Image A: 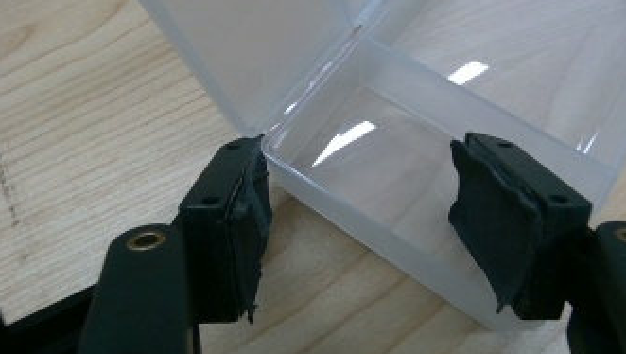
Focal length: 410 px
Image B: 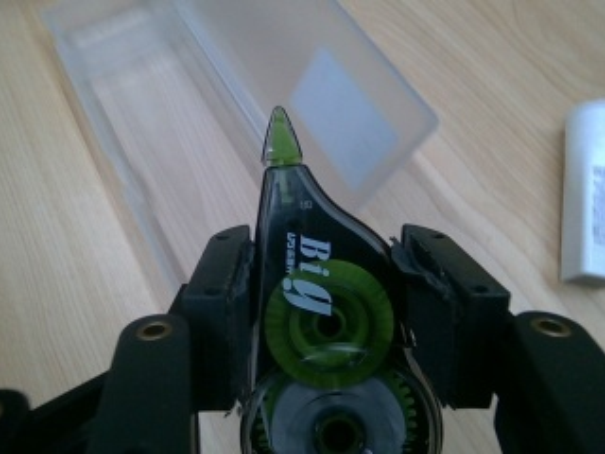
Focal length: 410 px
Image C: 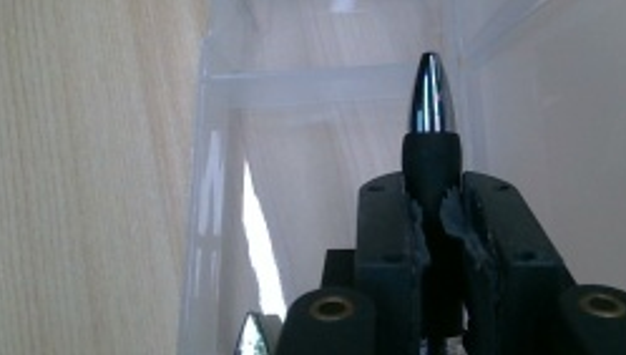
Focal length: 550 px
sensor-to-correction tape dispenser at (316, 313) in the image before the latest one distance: 8.3 centimetres
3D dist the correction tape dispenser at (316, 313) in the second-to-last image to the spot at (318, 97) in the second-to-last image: 17.9 centimetres
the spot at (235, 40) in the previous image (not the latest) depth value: 25.2 centimetres
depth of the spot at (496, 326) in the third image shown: 7.1 centimetres
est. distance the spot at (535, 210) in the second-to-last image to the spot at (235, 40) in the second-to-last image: 19.7 centimetres
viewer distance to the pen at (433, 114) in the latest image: 9.4 centimetres
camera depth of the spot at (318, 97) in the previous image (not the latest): 23.6 centimetres
